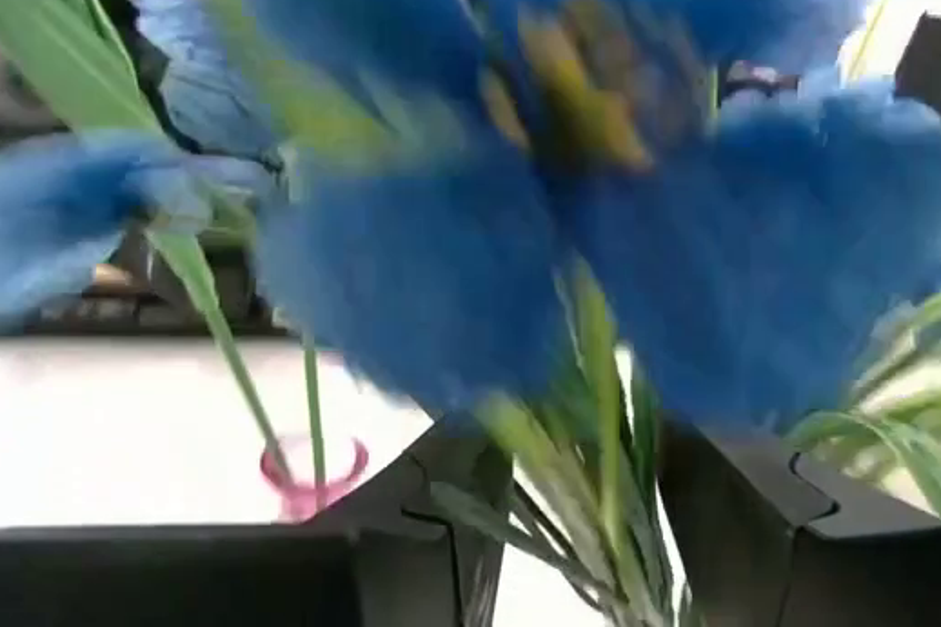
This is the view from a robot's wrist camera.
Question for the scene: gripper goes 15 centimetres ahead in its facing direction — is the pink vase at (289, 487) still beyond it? Nope
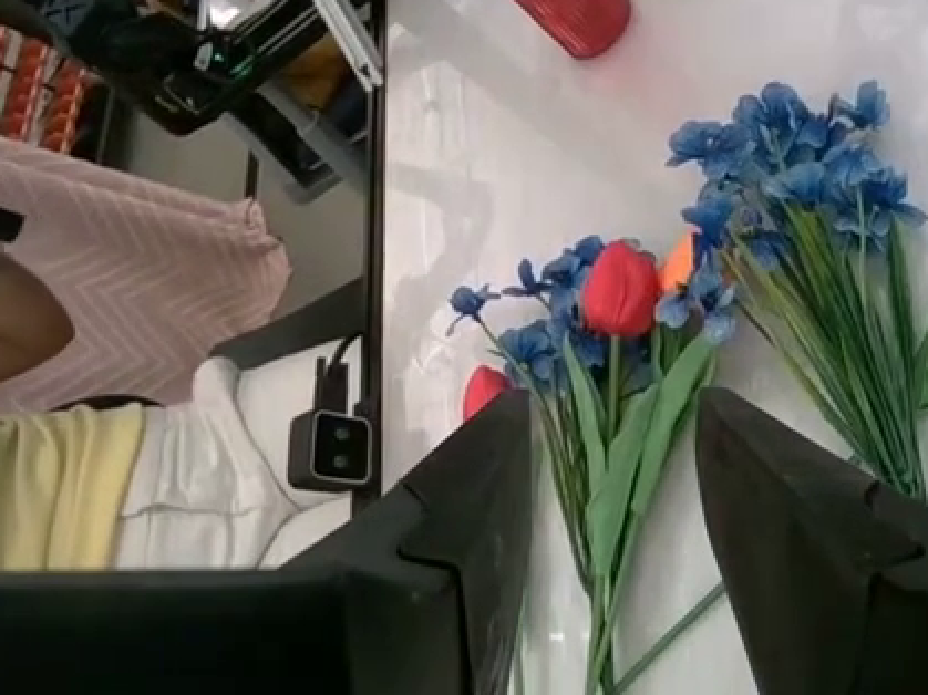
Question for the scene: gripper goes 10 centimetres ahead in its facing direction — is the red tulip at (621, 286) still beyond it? Yep
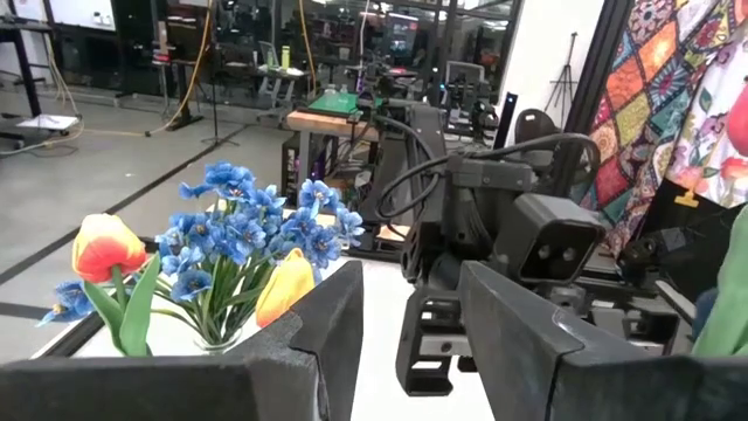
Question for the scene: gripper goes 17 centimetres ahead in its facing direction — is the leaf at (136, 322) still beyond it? Nope
